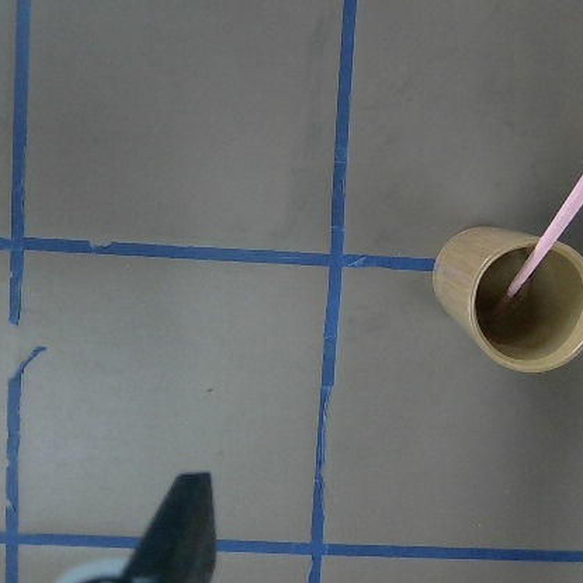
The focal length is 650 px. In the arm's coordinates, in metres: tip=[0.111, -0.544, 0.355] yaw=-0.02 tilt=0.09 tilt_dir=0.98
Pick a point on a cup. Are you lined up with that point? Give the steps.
Cup: at (545, 325)
Spot straight below the gripper: (354, 305)
Gap right in the picture: about 0.131 m
Gap up in the picture: about -0.008 m
Picture right, in the arm's axes = (cos(yaw), sin(yaw)) = (cos(-0.02), sin(-0.02)) = (1.000, -0.020)
Picture up, in the arm's axes = (-sin(yaw), cos(yaw)) = (0.020, 1.000)
Move = gap right * picture right + gap up * picture up = 0.131 * (1.000, -0.020) + (-0.008) * (0.020, 1.000) = (0.131, -0.011) m
New position = tip + move = (0.111, -0.544) + (0.131, -0.011) = (0.242, -0.555) m
Distance to move = sqrt(0.131^2 + (-0.011)^2) = 0.131 m
Lined up (within 0.02 m)? 0.131 >= 0.02, so no
